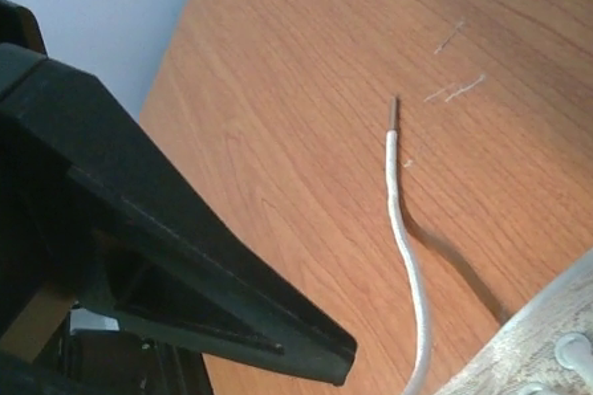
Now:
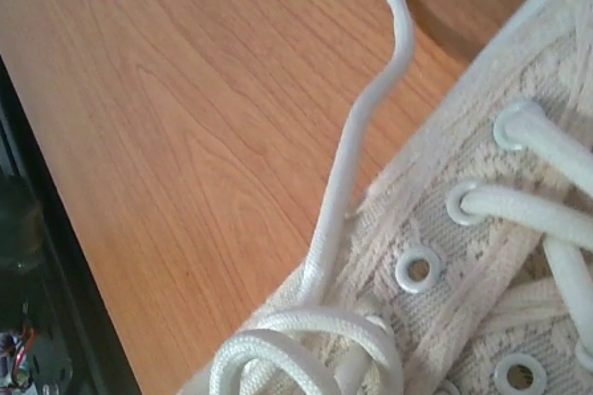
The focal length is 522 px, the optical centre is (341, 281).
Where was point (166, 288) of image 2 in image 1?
[272, 389]
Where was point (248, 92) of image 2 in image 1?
[357, 240]
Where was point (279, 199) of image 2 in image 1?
[378, 332]
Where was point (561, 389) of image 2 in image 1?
out of view
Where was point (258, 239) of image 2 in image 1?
[357, 362]
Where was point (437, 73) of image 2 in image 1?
[515, 255]
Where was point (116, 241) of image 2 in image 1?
hidden
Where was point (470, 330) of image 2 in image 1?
out of view
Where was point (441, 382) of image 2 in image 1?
out of view
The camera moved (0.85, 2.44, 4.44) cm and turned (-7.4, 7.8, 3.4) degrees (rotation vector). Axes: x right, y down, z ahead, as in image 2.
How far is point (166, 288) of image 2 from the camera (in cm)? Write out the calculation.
Same point in image 1: (272, 389)
Lens distortion: small
Without the rotation = (272, 389) rotated by (7.4, -7.8, -3.4) degrees = (205, 328)
Disparity in y = 328 - 288 = 40 px
Pixels from centre = 328 - 281 = 47 px
Depth = (focal length * move down - pixels from centre * move ahead) / disparity = (522 * 2.44 - 47 * 4.44) / 40 = (1273.68 - 208.68) / 40 = 1065 / 40 = 26.6 cm
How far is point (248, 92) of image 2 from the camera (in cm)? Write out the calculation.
Same point in image 1: (357, 240)
Lens distortion: small
Without the rotation = (357, 240) rotated by (7.4, -7.8, -3.4) degrees = (281, 172)
Disparity in y = 172 - 92 = 80 px
Pixels from centre = 172 - 281 = -109 px
Depth = (focal length * move down - pixels from centre * move ahead) / disparity = (522 * 2.44 - (-109) * 4.44) / 80 = (1273.68 - (-483.96)) / 80 = 1757.64 / 80 = 22.0 cm
